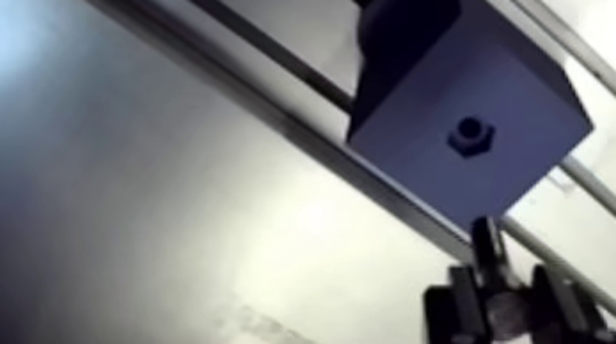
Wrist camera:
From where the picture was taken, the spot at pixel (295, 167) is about 360mm away.
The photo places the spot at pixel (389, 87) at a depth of 270mm.
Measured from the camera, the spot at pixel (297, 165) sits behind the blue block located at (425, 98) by 94mm.
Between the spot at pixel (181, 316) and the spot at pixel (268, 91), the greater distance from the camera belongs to the spot at pixel (181, 316).
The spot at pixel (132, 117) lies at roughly 358mm from the camera.
